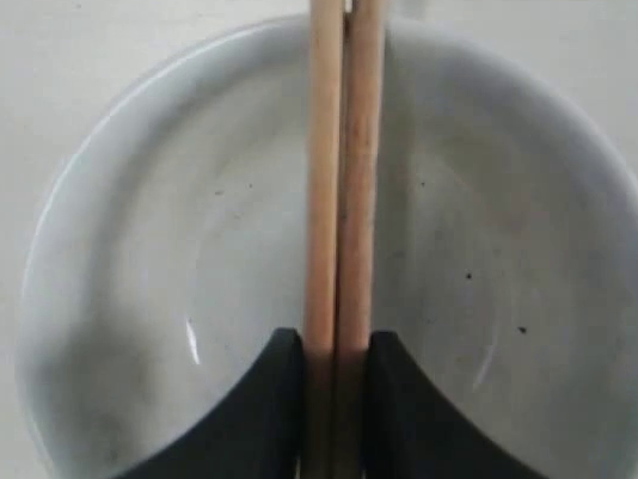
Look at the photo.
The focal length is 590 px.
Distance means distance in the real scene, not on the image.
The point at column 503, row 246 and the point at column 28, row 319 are 11.0 cm apart.
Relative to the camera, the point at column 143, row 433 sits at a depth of 13.8 cm.
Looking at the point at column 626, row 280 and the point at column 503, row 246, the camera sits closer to the point at column 626, row 280.
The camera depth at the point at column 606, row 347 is 12.4 cm.
